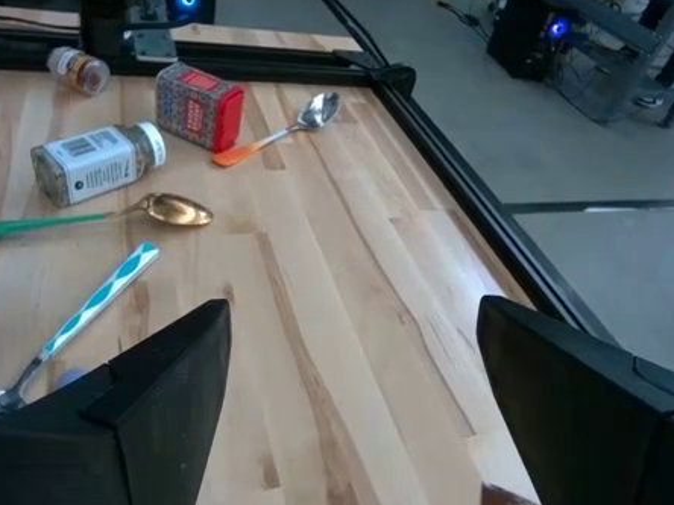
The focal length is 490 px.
Q1. From the camera, how far is the surface at (x=330, y=423)?
(A) 2.13 m (B) 0.34 m (C) 1.16 m (D) 0.63 m
A1. (B)

Q2. distance the surface at (x=163, y=131) and the surface at (x=330, y=423)
(A) 0.22 m (B) 0.37 m
A2. (B)

Q3. Compute the norm of the vector from the surface at (x=380, y=266) to the surface at (x=627, y=134).
(A) 3.28 m (B) 11.61 m (C) 6.17 m (D) 21.83 m
A3. (A)

Q4. In three-dimensional space, how far apart are the surface at (x=471, y=28) and the surface at (x=551, y=131)?
(A) 2.81 m (B) 1.56 m (C) 5.08 m
A4. (B)

